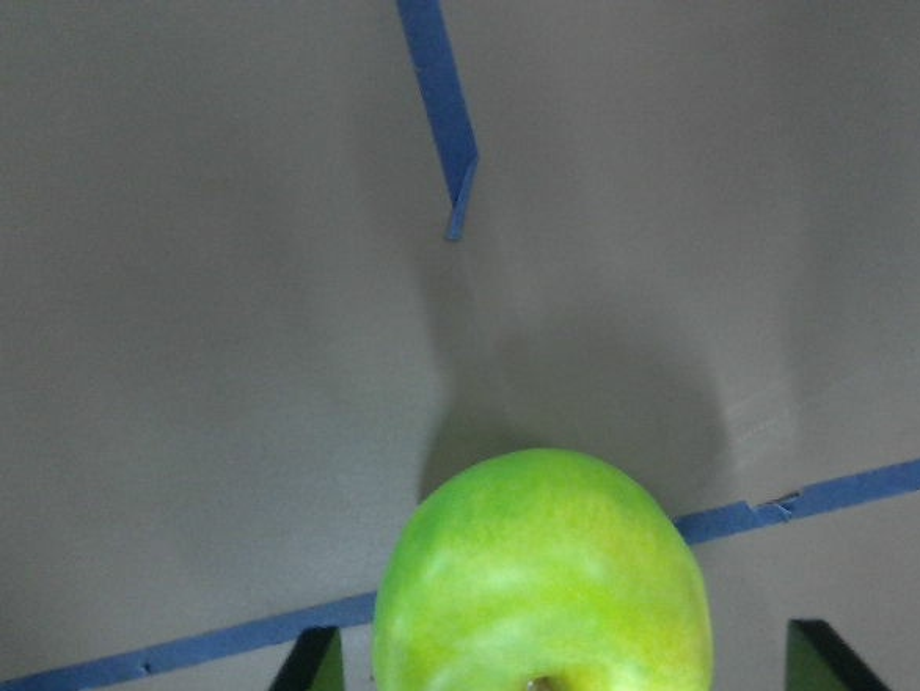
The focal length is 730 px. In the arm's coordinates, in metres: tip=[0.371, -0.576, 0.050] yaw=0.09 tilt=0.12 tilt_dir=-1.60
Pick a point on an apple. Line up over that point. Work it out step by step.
Apple: at (542, 613)
Where the gripper would land: (559, 639)
Error right in the image ≈ -0.004 m
Error up in the image ≈ 0.011 m
Image right, in the arm's axes = (cos(yaw), sin(yaw)) = (cos(0.09), sin(0.09)) = (0.996, 0.090)
Image up, in the arm's axes = (-sin(yaw), cos(yaw)) = (-0.090, 0.996)
Move = error right × image right + error up × image up = -0.004 × (0.996, 0.090) + 0.011 × (-0.090, 0.996) = (-0.005, 0.011) m
Target = tip + move = (0.371, -0.576) + (-0.005, 0.011) = (0.366, -0.565) m
Distance to move = √((-0.005)² + 0.011²) = 0.012 m
Already lined up (within 0.02 m)? 0.012 < 0.02, so yes
